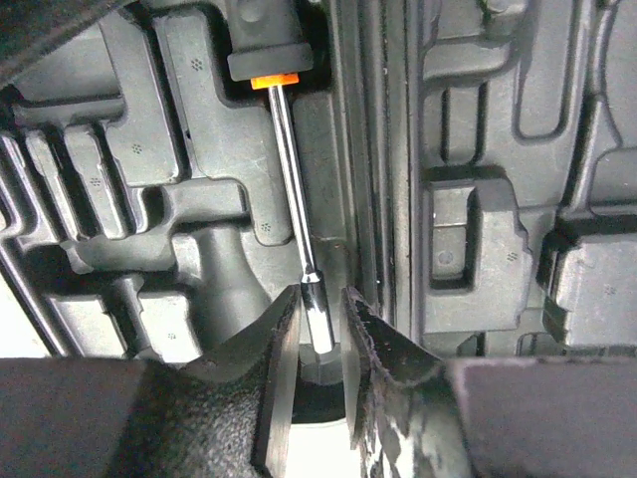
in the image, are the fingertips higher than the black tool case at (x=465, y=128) No.
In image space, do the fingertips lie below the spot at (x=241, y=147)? Yes.
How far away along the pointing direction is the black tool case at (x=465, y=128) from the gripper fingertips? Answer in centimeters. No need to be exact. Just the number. 4
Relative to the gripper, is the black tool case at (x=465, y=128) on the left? No.
